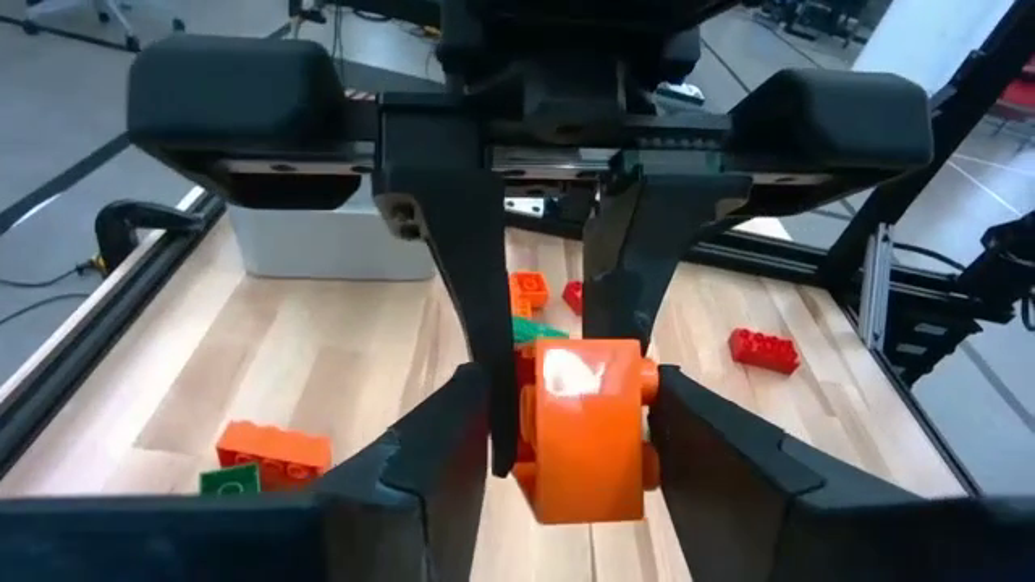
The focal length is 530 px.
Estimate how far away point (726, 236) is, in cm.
69.0
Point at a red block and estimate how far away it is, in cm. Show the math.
Pixel: (760, 350)
Edges: (728, 342), (798, 359)
Apparent span = sqrt((798 - 728)^2 + (359 - 342)^2) = 72 px
Actual span ≈ 7.1 cm
Distance = focal length * actual span / apparent span = 530 * 7.1 / 72 = 52.3 cm
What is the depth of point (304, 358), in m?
0.416
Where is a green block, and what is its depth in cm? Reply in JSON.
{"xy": [243, 479], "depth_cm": 31.1}
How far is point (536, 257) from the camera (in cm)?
59.2
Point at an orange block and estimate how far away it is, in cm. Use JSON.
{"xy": [288, 453], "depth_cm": 32.0}
